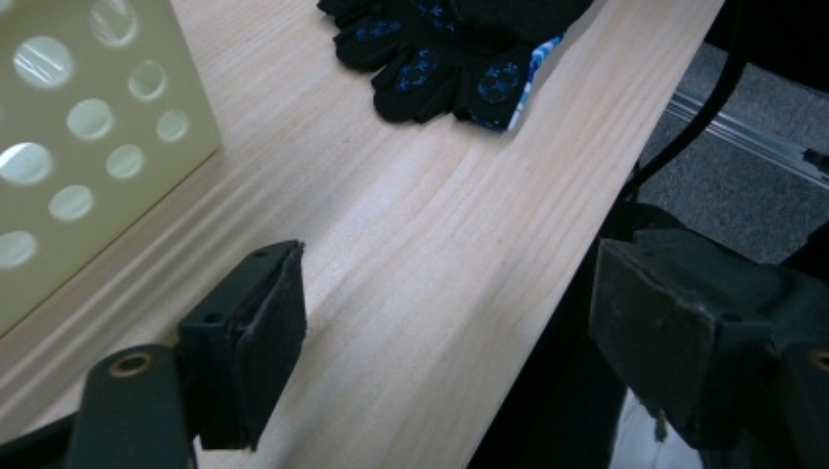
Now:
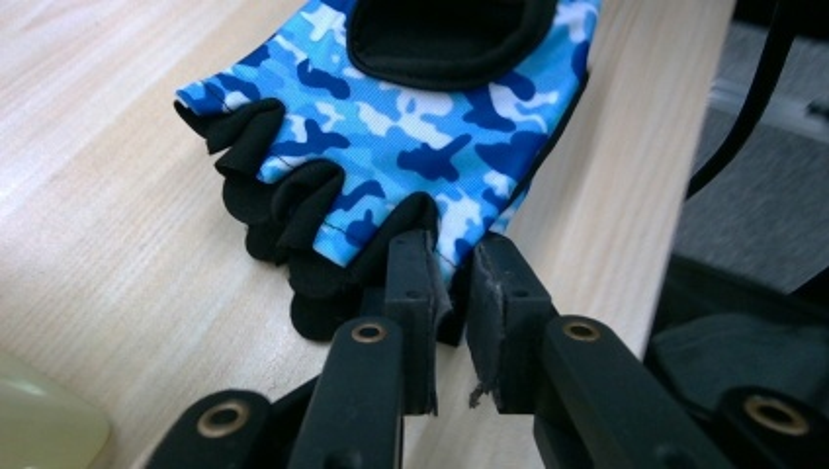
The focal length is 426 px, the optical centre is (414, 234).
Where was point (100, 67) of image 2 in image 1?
out of view
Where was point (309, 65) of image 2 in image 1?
out of view
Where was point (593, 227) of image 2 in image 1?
[607, 85]
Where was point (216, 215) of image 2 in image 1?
[308, 29]
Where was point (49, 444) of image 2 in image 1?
[198, 109]
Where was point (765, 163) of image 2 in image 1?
[760, 196]
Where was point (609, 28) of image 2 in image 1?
out of view
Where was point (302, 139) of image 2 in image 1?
out of view
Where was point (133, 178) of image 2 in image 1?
out of view
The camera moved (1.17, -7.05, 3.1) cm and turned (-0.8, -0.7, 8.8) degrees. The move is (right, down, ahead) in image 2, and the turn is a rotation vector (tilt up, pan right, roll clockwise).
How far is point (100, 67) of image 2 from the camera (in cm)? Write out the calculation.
Match in image 1: out of view, so can't triangulate
Depth ≈ 16.6 cm
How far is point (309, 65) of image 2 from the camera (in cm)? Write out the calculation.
Match in image 1: out of view, so can't triangulate
Depth ≈ 10.0 cm
